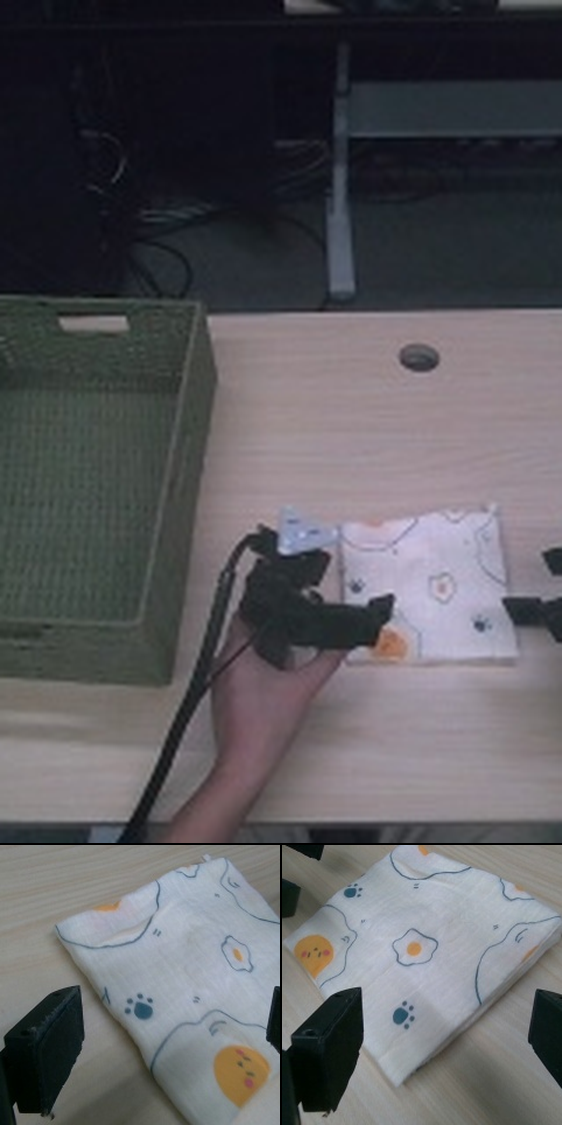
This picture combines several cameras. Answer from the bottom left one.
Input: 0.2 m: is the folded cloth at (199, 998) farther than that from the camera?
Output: Nope.
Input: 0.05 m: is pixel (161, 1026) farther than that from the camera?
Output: Yep.
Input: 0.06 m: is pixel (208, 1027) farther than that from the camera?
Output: Yep.
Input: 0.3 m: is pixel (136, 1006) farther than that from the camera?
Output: Nope.
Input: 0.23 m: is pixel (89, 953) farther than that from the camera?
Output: Nope.
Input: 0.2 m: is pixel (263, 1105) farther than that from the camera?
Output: Nope.
